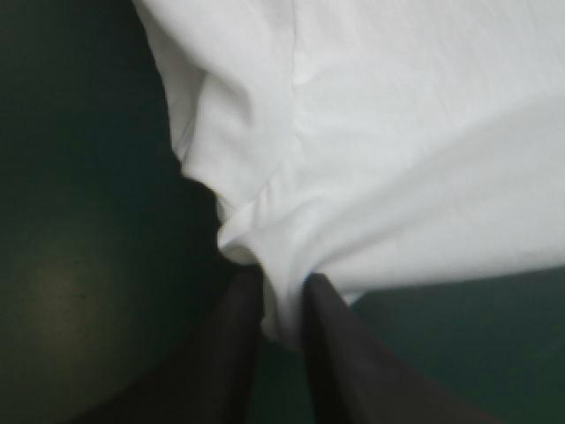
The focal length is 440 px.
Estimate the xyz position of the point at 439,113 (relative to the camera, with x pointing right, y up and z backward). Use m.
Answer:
(0.059, 0.028, -0.161)

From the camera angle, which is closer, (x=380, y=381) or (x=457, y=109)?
(x=380, y=381)

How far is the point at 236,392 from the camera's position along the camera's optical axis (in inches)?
2.96

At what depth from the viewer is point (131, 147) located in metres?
0.17

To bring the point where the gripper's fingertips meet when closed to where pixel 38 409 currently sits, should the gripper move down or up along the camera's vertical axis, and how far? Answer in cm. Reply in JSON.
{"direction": "down", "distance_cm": 5.0}

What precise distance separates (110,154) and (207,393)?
0.13m

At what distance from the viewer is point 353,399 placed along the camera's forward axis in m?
0.06

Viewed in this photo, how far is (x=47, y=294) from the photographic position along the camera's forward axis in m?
0.17

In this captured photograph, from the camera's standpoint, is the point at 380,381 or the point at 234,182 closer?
the point at 380,381

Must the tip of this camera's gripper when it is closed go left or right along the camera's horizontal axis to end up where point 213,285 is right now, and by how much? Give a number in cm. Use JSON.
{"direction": "left", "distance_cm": 2.7}

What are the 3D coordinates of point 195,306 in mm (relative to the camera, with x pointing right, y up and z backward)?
(-32, -45, -168)

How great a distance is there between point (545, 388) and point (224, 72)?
17.0 cm

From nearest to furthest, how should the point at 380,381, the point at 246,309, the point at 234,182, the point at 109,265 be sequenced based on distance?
the point at 380,381
the point at 246,309
the point at 234,182
the point at 109,265

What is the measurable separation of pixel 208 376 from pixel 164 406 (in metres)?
0.01

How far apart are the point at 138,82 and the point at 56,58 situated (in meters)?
0.03

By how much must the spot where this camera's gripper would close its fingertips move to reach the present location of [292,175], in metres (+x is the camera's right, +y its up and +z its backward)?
(0.003, 0.036, -0.020)

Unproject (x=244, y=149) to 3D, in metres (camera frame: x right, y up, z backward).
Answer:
(-0.011, 0.013, -0.135)

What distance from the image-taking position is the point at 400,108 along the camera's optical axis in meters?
0.16

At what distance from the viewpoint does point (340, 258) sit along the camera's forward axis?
0.14m

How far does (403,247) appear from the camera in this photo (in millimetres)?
146

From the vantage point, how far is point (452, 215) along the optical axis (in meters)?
0.15

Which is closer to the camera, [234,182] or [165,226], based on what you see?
[234,182]

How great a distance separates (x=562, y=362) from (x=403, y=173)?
0.334 ft

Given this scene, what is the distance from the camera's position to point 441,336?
0.562 ft

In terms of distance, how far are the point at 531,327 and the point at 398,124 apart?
0.320ft

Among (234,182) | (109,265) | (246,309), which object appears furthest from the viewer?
(109,265)

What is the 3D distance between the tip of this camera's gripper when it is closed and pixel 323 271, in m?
0.02
